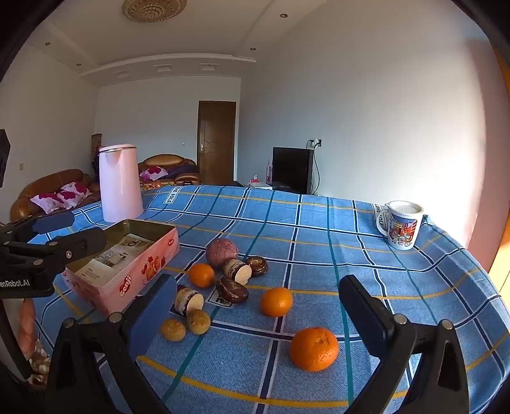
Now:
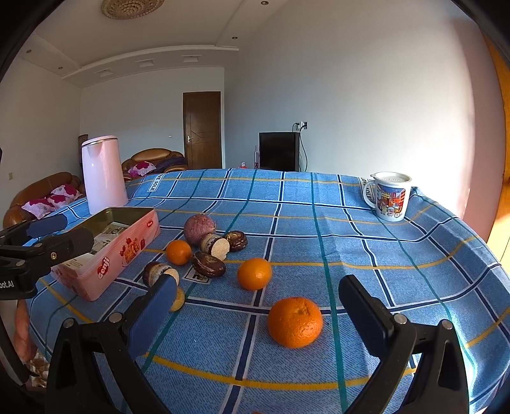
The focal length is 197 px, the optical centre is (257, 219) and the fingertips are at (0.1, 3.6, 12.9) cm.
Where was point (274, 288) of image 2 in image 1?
[294, 315]
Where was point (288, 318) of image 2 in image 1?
[311, 347]
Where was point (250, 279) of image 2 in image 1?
[273, 307]
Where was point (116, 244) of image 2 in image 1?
[139, 263]
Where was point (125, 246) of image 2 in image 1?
[147, 265]
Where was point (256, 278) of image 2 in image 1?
[279, 307]
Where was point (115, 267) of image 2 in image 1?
[137, 284]
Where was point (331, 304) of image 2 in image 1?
[345, 332]
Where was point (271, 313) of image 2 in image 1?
[294, 341]
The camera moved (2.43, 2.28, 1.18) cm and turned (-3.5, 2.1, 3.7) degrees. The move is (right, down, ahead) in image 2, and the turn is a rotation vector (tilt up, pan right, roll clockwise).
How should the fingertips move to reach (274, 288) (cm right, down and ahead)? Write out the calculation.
Match in image 1: (294, 315)
Lens distortion: too large to triangulate
Depth by eye ≈ 21.1 cm
Right of the camera ≈ 1.9 cm
Down from the camera ≈ 7.8 cm
Offset = (right, down, depth) - fingertips = (1.9, 7.8, 21.1) - (0.1, 3.6, 12.9) = (1.8, 4.2, 8.2) cm
Is that point where the fingertips would close? no
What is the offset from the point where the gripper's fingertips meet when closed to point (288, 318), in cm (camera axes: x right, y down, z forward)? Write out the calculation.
Match in image 1: (311, 347)
Lens distortion: too large to triangulate
Depth by eye ≈ 13.5 cm
Right of the camera ≈ 2.4 cm
Down from the camera ≈ 7.6 cm
Offset = (right, down, depth) - fingertips = (2.4, 7.6, 13.5) - (0.1, 3.6, 12.9) = (2.3, 4.0, 0.6) cm
Is that point where the fingertips would close? no
